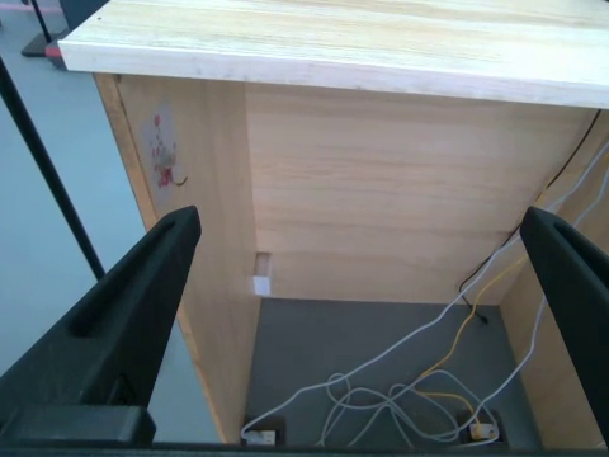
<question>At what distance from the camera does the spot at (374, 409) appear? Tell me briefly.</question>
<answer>About 1.079 meters from the camera.</answer>
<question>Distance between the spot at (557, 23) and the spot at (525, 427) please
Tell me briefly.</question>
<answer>About 1.065 meters apart.</answer>
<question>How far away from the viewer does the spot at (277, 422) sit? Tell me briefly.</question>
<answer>Depth: 1.057 meters.</answer>
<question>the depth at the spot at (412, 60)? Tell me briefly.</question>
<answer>Approximately 0.246 meters.</answer>
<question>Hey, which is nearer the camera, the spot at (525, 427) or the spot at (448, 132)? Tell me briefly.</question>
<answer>Looks like the spot at (448, 132).</answer>
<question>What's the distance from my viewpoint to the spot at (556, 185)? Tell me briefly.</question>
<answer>Close to 0.940 meters.</answer>
